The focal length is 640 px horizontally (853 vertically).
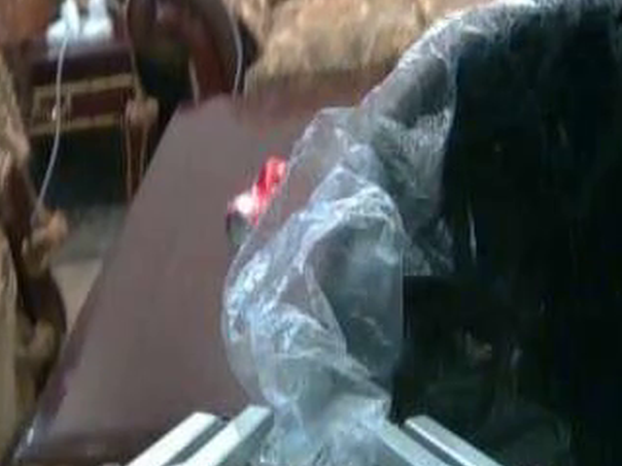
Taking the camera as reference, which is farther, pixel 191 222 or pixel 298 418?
pixel 191 222

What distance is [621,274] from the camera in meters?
0.23

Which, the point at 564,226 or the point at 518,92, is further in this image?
the point at 564,226

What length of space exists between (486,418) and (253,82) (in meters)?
1.54

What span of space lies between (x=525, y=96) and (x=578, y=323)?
69 millimetres

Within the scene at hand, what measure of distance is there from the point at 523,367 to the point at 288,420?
12.0 centimetres

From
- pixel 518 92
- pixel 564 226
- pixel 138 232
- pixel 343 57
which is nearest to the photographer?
pixel 518 92

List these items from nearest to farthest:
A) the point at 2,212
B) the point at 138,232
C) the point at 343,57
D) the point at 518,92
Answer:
the point at 518,92 < the point at 138,232 < the point at 2,212 < the point at 343,57

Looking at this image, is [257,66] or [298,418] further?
[257,66]

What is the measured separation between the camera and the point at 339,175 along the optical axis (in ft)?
0.54

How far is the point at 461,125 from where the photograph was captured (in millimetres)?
200

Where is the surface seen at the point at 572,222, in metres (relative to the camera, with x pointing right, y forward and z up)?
(0.090, 0.225, 0.003)

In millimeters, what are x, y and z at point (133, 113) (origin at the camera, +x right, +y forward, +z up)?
(-522, 1800, 263)

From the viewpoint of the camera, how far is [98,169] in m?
2.00

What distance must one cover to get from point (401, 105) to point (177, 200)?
2.867 ft

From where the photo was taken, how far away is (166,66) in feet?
5.81

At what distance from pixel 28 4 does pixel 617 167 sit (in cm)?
204.2

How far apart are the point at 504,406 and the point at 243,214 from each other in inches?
24.82

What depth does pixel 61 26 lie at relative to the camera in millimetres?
1876

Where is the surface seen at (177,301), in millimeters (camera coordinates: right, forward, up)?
(-174, 809, -66)

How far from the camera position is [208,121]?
1.26 m

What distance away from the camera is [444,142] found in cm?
17.5

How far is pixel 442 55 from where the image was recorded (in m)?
0.19
